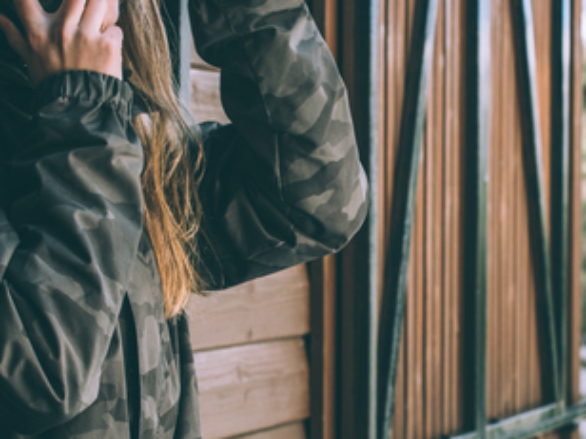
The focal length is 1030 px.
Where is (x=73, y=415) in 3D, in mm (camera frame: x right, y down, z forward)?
(-250, 224, 1259)

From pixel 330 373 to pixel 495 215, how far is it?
1202 mm

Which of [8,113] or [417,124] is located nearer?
[8,113]

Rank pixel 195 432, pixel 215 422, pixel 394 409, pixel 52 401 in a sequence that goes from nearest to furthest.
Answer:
pixel 52 401, pixel 195 432, pixel 215 422, pixel 394 409

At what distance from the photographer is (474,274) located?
3.67 meters

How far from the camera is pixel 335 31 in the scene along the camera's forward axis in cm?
290

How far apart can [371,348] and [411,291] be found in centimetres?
39

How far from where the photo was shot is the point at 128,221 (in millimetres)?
1322

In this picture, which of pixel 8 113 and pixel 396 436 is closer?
pixel 8 113

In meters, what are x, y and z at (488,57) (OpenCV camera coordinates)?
(0.71, -0.59, 3.70)

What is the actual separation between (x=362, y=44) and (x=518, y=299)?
61.9 inches

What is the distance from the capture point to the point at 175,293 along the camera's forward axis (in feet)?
5.29

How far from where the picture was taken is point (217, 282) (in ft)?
6.04

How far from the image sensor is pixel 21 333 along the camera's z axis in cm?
121

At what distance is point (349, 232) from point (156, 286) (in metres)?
0.36

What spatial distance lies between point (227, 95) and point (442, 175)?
1929 millimetres

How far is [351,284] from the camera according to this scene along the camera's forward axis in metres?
2.96

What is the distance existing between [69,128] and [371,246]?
173 centimetres

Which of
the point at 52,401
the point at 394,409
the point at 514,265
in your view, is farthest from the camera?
the point at 514,265

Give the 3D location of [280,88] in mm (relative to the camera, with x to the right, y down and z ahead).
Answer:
(-19, -202, 1587)

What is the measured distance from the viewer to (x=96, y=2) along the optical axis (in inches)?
55.0

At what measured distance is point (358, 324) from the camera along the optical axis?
2.96 metres
